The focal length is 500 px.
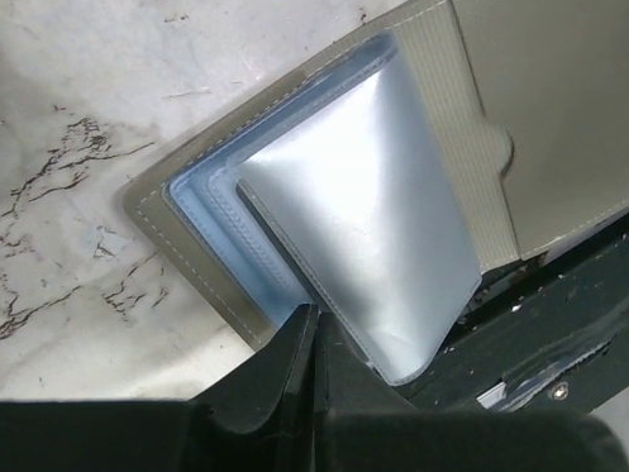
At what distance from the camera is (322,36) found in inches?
5.24

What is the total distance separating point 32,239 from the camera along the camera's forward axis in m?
0.130

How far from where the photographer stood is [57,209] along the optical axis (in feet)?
0.422

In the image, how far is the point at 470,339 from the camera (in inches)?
8.58

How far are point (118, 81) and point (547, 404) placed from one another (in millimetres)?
255

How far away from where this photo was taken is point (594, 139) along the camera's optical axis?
16.4 centimetres

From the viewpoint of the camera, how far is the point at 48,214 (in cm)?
12.8

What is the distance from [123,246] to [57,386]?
5.2 centimetres

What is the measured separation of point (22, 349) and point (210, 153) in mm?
79

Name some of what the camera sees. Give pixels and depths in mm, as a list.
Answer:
- open wallet [560, 91]: 150 mm

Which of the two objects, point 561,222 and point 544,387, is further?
point 544,387

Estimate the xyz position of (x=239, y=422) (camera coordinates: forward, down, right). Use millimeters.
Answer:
(67, 25, -10)

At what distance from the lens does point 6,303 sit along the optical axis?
0.442 ft

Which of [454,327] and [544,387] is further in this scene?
[544,387]

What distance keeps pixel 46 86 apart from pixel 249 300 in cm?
7.3

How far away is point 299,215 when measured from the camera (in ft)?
0.437

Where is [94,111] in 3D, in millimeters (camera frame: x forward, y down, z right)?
(122, -30, -53)
